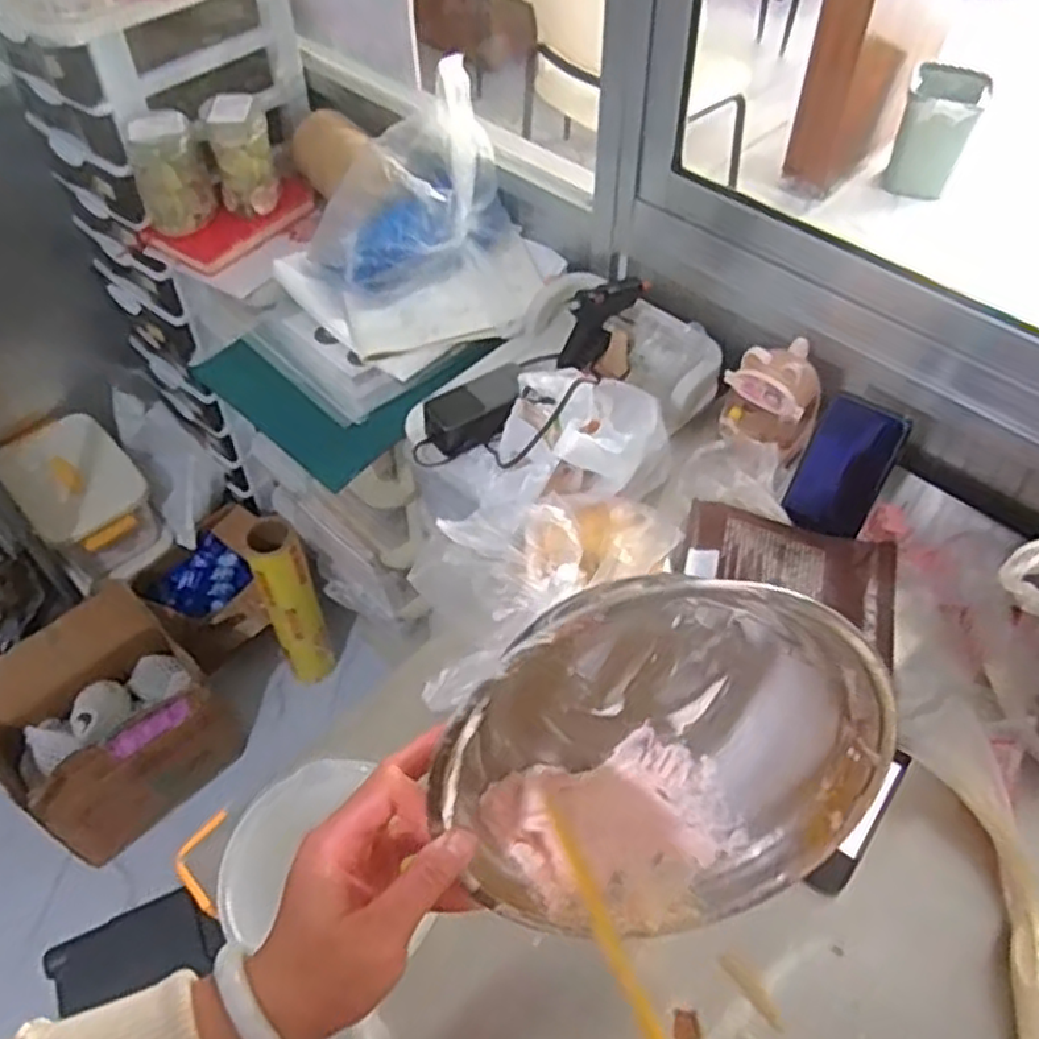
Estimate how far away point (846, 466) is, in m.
0.840
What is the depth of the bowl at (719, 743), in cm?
47.1
